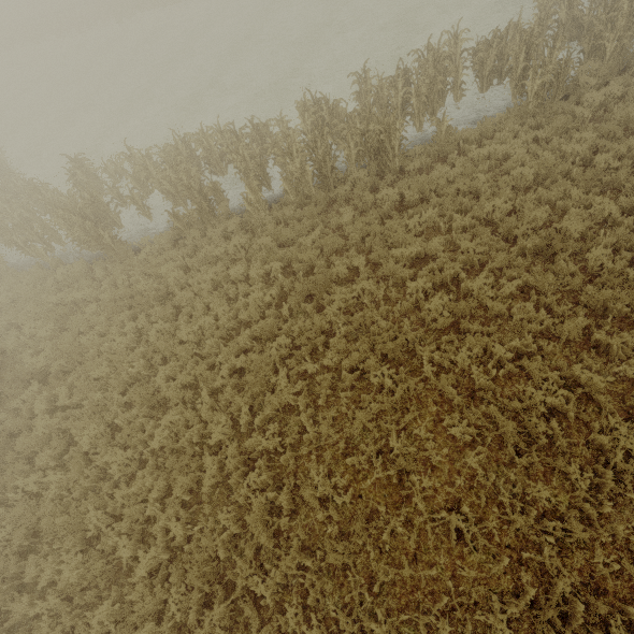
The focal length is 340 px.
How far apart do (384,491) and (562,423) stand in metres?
3.48

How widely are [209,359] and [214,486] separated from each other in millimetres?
2984

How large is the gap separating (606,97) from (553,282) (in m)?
7.04

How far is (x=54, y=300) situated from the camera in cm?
1165

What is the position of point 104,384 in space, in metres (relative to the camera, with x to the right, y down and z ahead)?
(-5.70, 1.81, 9.47)

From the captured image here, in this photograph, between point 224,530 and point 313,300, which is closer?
point 224,530

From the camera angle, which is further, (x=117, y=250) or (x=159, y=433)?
(x=117, y=250)

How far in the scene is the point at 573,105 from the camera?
963 cm

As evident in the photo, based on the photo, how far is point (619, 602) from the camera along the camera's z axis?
191 inches

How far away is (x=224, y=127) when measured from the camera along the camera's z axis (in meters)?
12.6

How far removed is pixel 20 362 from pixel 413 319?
38.2 feet

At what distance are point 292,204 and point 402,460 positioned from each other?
326 inches

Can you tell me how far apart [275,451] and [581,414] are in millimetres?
5867

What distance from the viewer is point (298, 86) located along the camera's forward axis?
16.9m

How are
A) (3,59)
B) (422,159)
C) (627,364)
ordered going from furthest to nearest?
(3,59) > (422,159) > (627,364)

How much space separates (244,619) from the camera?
608 cm

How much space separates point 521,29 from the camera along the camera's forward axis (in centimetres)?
1041

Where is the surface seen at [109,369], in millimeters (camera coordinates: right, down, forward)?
(-5511, 1385, 9343)

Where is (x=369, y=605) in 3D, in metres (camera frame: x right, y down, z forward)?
(0.82, 4.52, 5.42)

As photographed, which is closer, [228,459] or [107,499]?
[228,459]

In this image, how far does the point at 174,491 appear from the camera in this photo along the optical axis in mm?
7183

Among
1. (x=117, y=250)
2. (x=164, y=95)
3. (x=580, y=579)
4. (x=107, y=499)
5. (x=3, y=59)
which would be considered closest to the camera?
(x=580, y=579)

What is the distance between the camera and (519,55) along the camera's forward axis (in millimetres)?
10000
